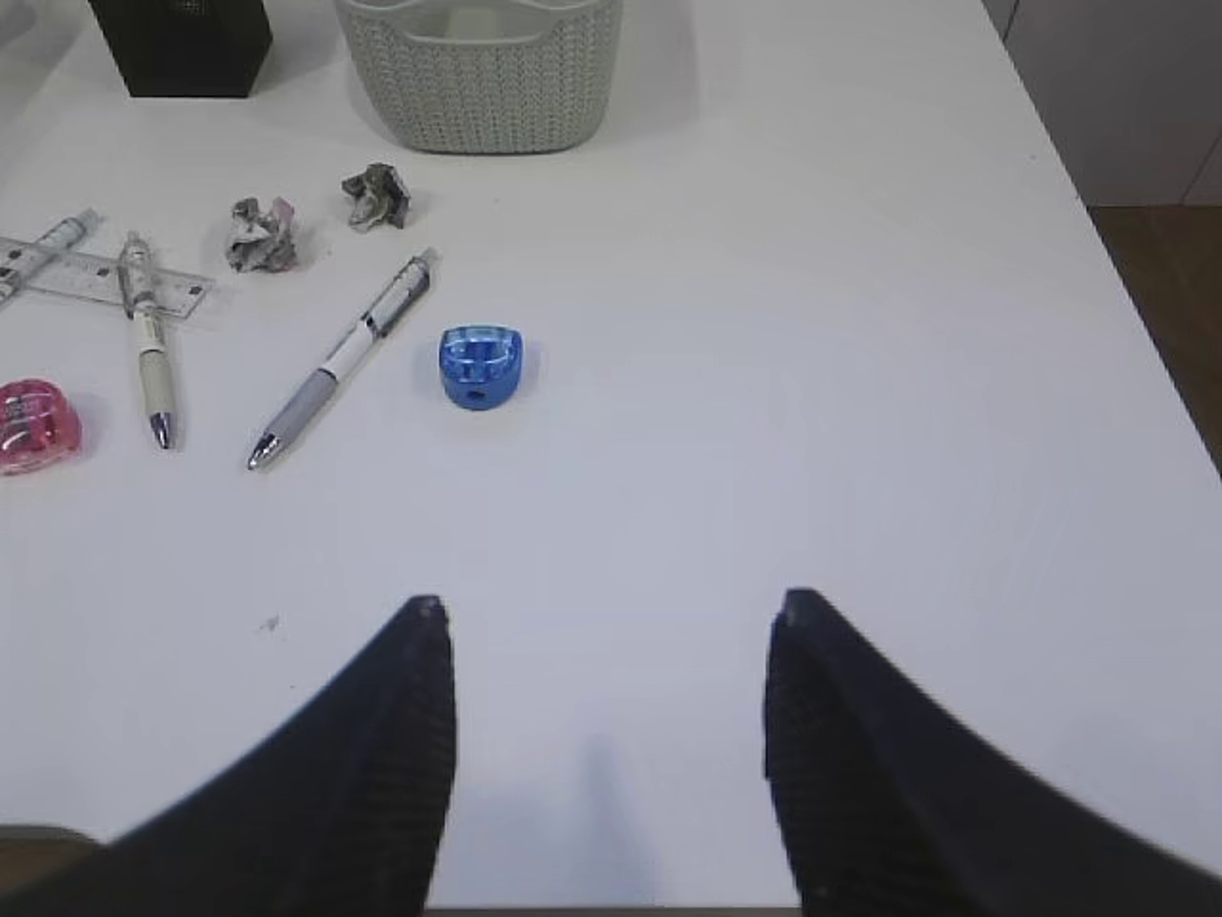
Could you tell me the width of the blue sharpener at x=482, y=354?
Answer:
4 cm
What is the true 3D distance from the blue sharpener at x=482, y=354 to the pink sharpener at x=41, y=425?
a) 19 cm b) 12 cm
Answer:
a
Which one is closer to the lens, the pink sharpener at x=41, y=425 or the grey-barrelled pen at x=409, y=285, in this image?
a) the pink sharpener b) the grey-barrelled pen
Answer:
a
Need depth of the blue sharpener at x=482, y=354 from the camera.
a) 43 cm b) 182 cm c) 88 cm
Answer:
a
